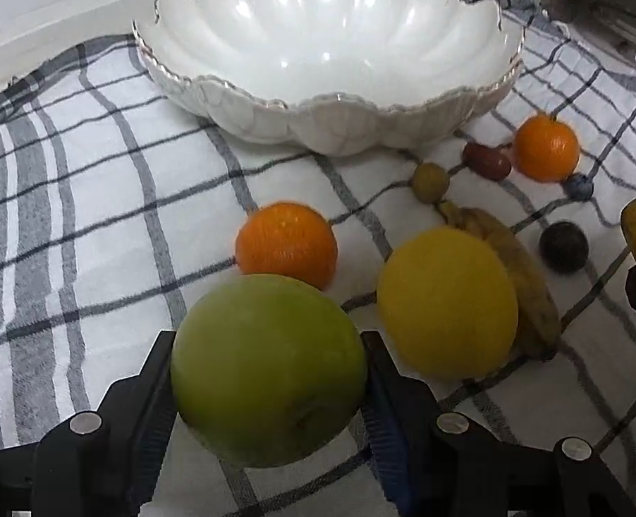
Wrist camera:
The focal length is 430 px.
Q: What's the camera's distance to pixel (365,6), in millimetres?
A: about 367 mm
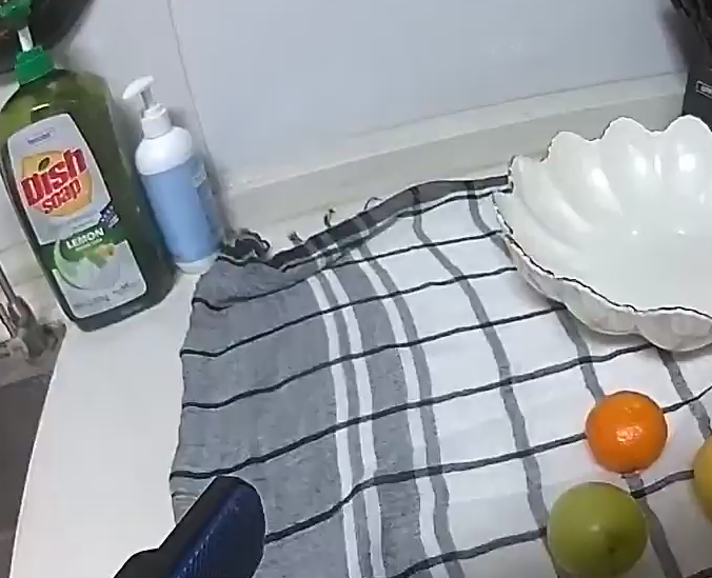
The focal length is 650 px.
Q: What's the camera's distance to pixel (482,344), in millimetres?
A: about 444 mm
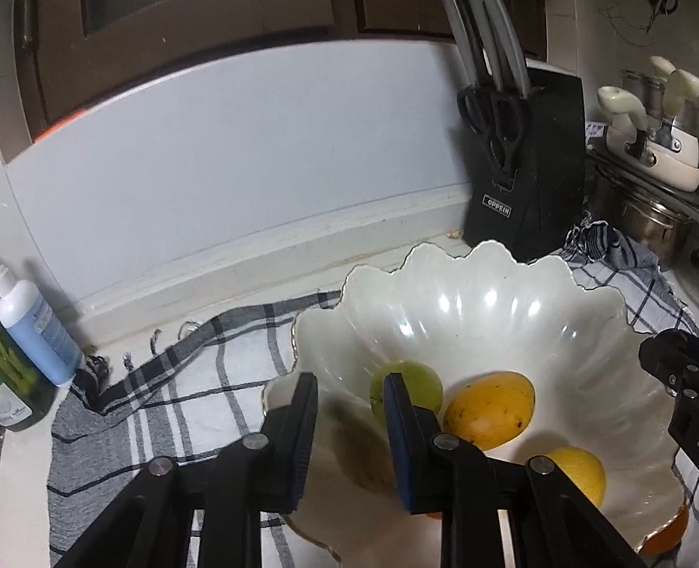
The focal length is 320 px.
Q: What's the camera's distance to pixel (283,170), in millimetres?
A: about 306 mm
